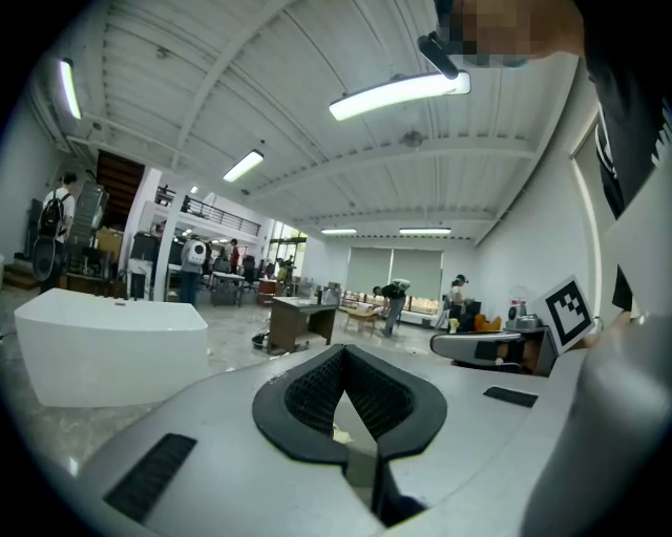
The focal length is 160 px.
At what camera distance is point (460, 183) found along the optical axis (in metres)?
2.023

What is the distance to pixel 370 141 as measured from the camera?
170.2 cm

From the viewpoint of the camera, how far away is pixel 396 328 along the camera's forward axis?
13.211 ft

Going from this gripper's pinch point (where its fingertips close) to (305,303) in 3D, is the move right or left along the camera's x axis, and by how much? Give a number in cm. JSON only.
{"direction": "left", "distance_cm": 44.2}

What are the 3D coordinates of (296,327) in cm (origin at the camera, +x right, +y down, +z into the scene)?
(-47.0, 64.5, 160.9)

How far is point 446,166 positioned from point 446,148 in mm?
606

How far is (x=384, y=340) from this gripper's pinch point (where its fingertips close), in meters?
3.390

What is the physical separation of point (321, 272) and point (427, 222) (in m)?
4.019

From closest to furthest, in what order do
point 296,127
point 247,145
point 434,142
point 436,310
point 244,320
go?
1. point 434,142
2. point 296,127
3. point 247,145
4. point 244,320
5. point 436,310

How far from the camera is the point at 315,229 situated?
17.628 feet

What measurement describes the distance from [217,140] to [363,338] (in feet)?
14.205

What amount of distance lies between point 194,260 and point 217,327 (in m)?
1.246

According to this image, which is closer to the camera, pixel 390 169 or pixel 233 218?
pixel 390 169

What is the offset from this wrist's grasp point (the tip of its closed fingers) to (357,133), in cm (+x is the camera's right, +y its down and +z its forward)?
(20.2, -171.6, 150.5)

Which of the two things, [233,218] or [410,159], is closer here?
[410,159]

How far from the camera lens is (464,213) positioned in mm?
2743

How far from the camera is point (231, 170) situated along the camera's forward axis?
6.672ft

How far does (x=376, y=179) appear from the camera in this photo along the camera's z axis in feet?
8.194

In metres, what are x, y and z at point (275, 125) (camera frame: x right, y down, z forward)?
(-0.826, -1.819, 1.533)

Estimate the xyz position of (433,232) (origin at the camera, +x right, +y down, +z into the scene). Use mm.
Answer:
(2110, -811, 3284)

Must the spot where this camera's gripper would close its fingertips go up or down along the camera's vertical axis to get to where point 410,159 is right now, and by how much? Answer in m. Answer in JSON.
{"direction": "up", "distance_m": 1.575}

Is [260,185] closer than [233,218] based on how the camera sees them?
Yes

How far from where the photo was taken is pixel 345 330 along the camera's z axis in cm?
334.5

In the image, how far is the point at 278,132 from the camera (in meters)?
1.661

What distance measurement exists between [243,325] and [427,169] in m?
3.911

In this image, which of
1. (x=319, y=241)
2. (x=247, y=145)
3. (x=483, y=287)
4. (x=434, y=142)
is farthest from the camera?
(x=319, y=241)

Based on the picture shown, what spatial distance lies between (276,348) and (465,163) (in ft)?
11.805
